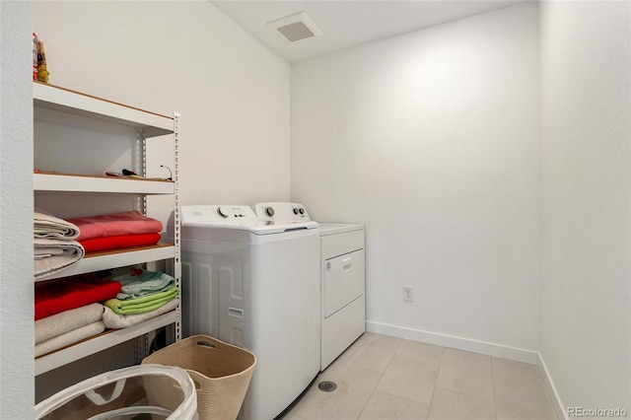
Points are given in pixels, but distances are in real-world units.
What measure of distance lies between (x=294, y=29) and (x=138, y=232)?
6.05 ft

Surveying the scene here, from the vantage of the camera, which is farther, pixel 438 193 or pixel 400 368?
pixel 438 193

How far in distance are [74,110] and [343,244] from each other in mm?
1576

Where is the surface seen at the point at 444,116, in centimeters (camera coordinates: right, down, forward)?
(94, -68, 224)

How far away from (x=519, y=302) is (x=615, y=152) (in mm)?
1456

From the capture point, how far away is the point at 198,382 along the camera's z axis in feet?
3.72

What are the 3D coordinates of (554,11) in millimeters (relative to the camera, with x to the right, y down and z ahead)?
(1218, -1012, 1562)

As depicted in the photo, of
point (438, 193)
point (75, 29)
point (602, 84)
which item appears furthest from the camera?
point (438, 193)

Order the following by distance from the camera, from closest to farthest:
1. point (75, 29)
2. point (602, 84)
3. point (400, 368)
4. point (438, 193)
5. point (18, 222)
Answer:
point (18, 222) → point (602, 84) → point (75, 29) → point (400, 368) → point (438, 193)

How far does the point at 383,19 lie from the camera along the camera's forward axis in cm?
219

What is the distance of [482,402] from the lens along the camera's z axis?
158cm

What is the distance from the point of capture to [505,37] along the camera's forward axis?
2055 millimetres

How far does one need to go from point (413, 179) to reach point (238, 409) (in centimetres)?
186

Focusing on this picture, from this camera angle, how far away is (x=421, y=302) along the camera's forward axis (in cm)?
232

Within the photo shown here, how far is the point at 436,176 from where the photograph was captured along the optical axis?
7.45 feet

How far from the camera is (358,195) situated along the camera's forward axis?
256cm

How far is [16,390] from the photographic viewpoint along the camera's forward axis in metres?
0.42

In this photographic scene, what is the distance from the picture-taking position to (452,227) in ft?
7.30

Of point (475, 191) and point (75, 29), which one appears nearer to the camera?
point (75, 29)

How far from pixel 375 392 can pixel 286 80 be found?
255cm

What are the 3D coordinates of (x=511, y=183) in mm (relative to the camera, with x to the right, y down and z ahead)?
(1306, -174, 2047)

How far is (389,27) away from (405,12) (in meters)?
0.19

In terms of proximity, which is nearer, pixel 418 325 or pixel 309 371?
pixel 309 371
